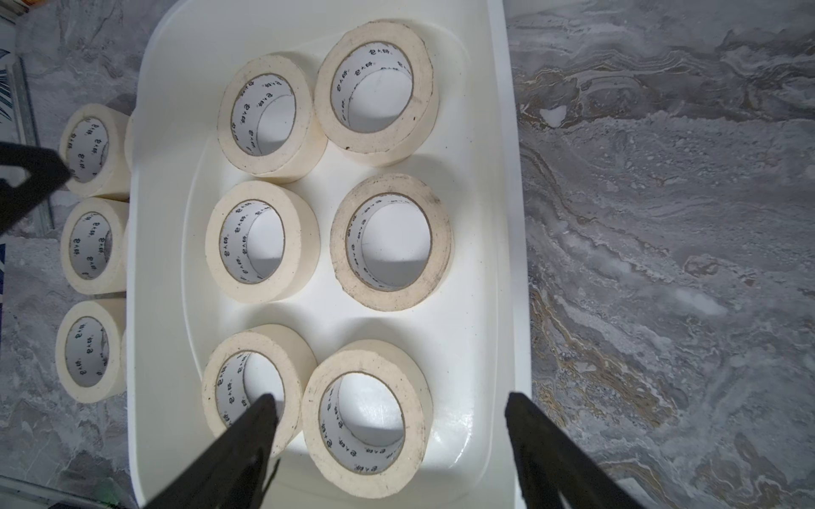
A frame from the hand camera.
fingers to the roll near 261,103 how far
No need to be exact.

The fingertips are 0.35 meters from the roll near 261,103.

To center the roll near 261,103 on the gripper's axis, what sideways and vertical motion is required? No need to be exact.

To center the roll near 261,103 on the tool axis, the gripper moves 0.16 meters to the left and 0.08 meters up.

